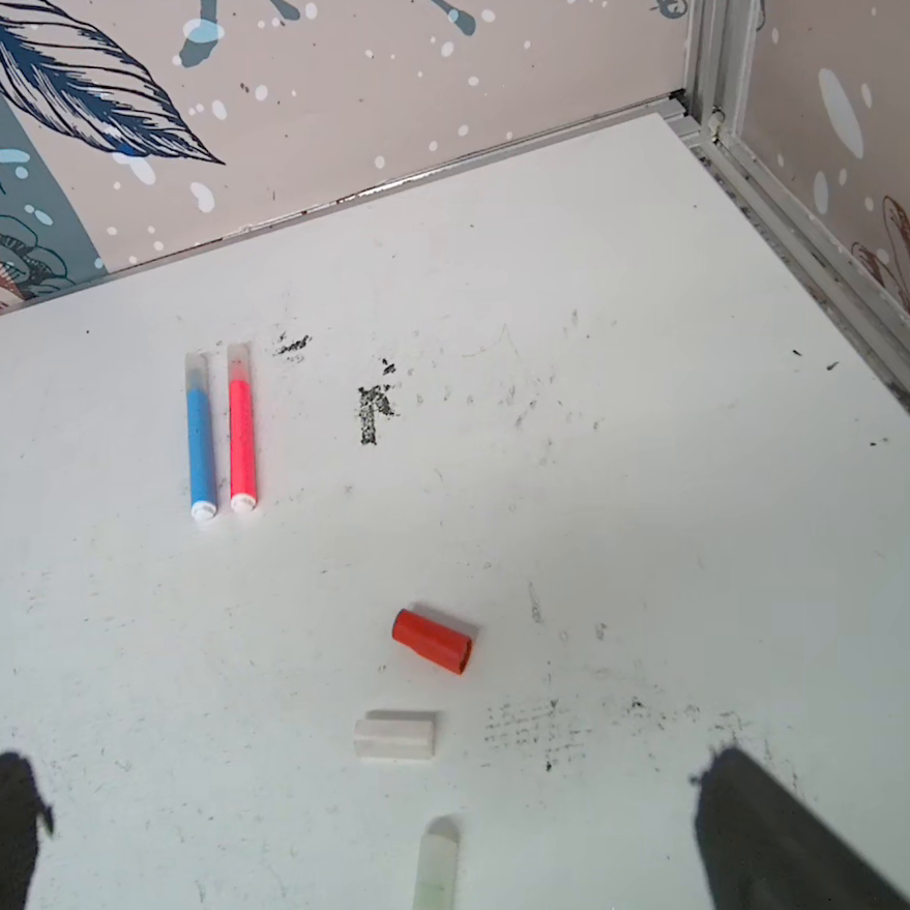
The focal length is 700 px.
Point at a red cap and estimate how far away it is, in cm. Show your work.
Location: (439, 643)
Edges: (395, 621), (468, 658)
Span in the image = sqrt((468 - 395)^2 + (658 - 621)^2) = 82 px
Real span: about 3.9 cm
Distance from the camera = focal length * real span / span in the image = 700 * 3.9 / 82 = 33.3 cm
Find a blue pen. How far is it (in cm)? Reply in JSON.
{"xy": [198, 358], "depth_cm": 53.2}
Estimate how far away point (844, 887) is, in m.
0.07
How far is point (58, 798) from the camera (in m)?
0.35
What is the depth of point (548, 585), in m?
0.36
